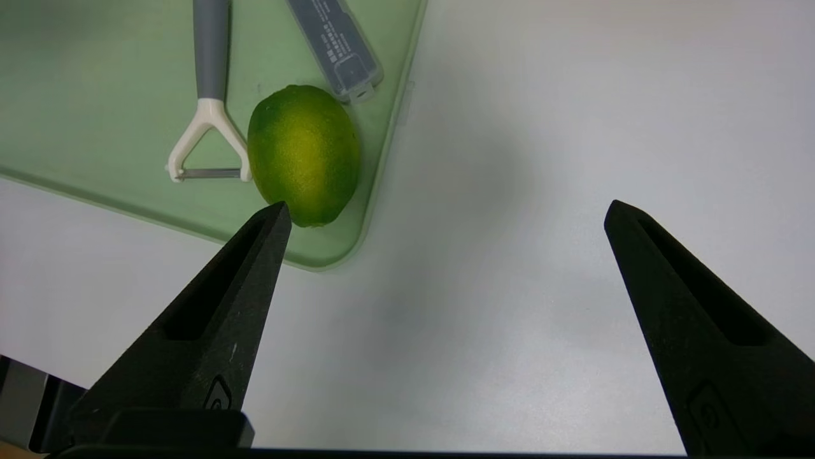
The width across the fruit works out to 63 mm.
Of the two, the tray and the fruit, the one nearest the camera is the fruit.
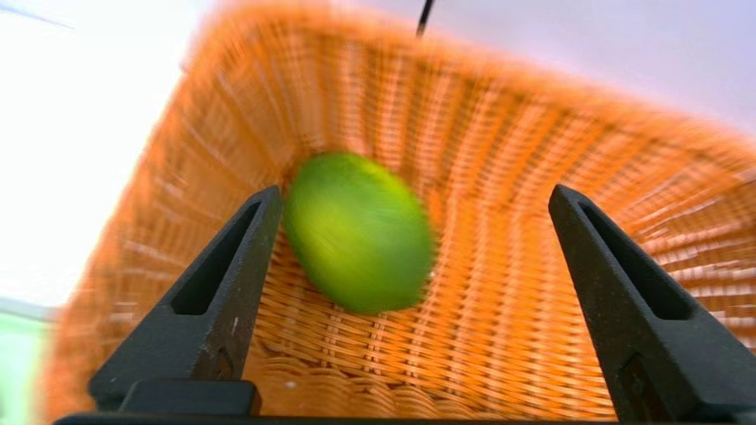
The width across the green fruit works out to 63 mm.
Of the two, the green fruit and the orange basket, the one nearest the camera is the green fruit.
